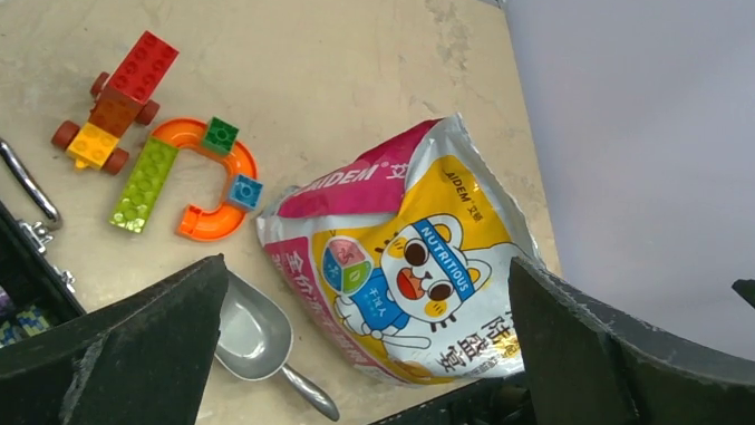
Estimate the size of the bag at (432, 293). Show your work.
Actual size ≈ 25.0 cm
Edge pixels: (350, 164), (486, 376)
Size in the image = sqrt((486 - 350)^2 + (376 - 164)^2) = 252 px
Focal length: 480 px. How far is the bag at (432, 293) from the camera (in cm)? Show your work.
Distance = focal length * actual size / size in the image = 480 * 25.0 / 252 = 47.6 cm
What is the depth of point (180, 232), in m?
0.498
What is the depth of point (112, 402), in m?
0.085
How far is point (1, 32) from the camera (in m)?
0.449
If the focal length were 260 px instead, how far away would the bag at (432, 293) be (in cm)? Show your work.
Distance = focal length * actual size / size in the image = 260 * 25.0 / 252 = 25.8 cm
